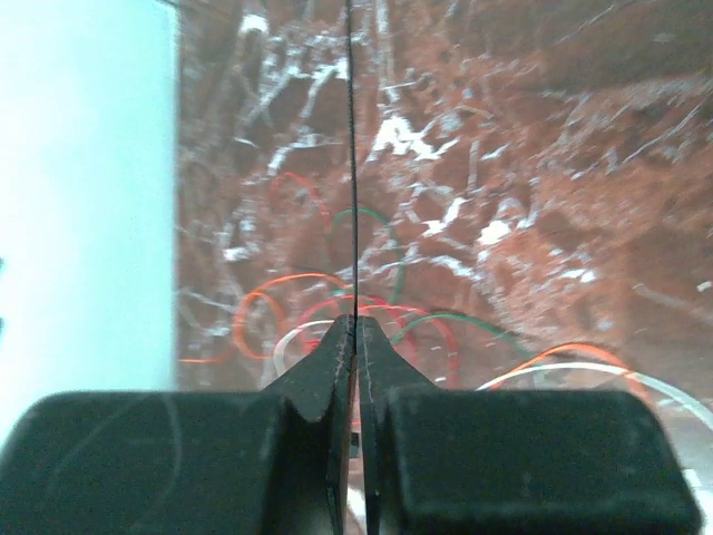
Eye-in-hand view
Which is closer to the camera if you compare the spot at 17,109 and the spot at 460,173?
spot at 460,173

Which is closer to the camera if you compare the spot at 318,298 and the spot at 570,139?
spot at 570,139

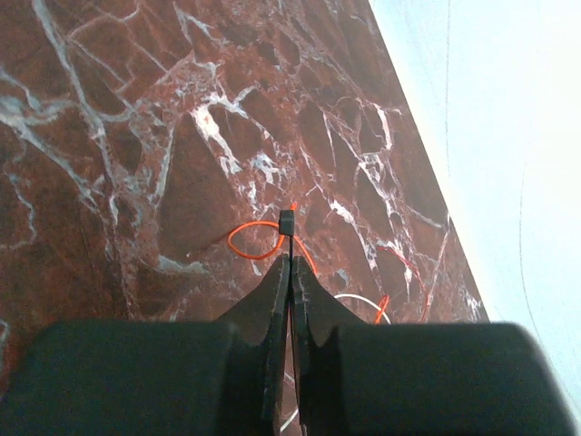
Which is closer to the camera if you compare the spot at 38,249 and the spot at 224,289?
spot at 38,249

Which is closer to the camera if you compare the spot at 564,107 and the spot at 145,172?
spot at 145,172

